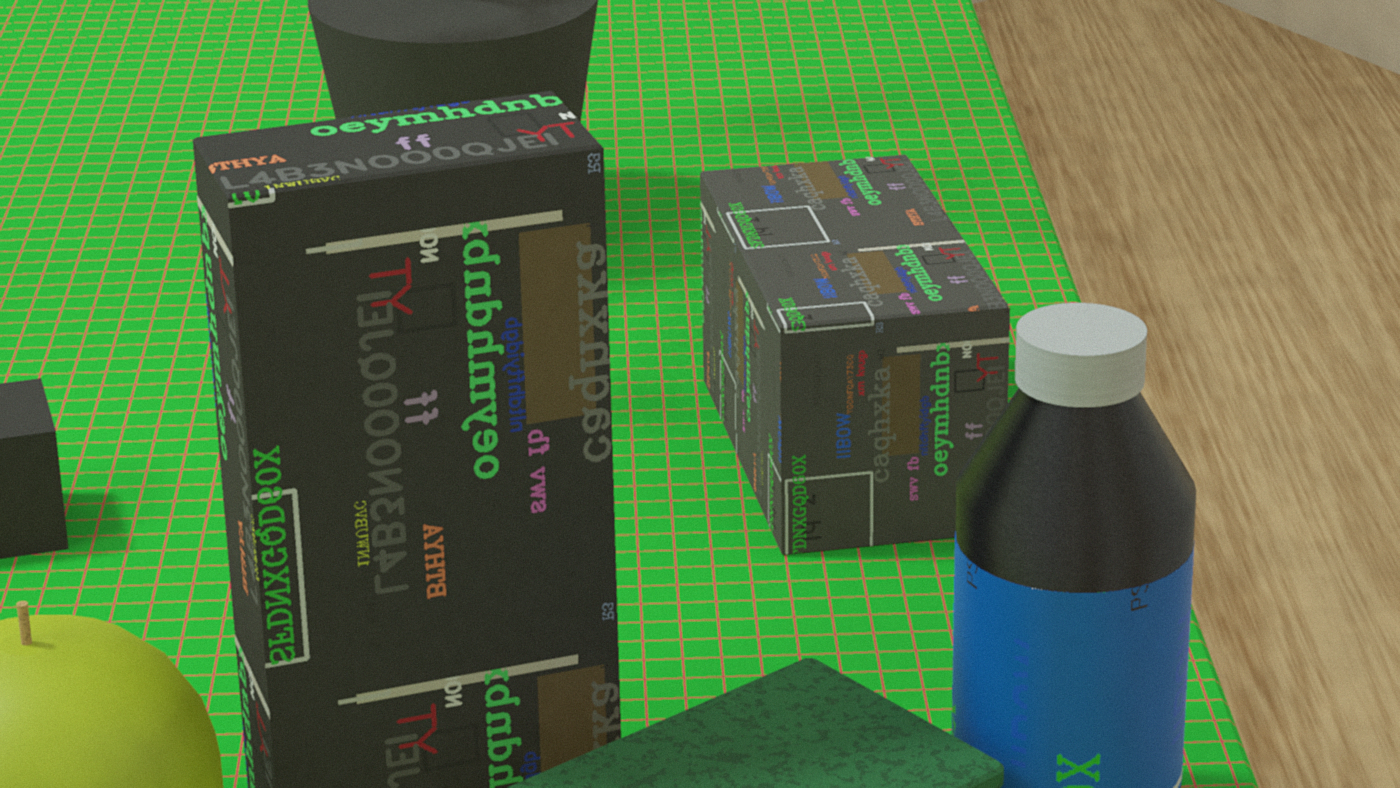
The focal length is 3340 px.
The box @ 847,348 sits 93.6 cm from the camera.
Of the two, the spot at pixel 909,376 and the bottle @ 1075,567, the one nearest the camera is the bottle @ 1075,567.
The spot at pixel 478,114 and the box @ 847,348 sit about 18.9 cm from each other.
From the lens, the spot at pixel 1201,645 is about 90.9 cm away.
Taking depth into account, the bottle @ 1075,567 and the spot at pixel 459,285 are 15.5 cm apart.
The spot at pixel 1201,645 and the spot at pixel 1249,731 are 179.1 cm apart.
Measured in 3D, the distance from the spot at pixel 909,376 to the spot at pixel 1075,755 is 18.1 cm.
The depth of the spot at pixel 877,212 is 100.4 cm.
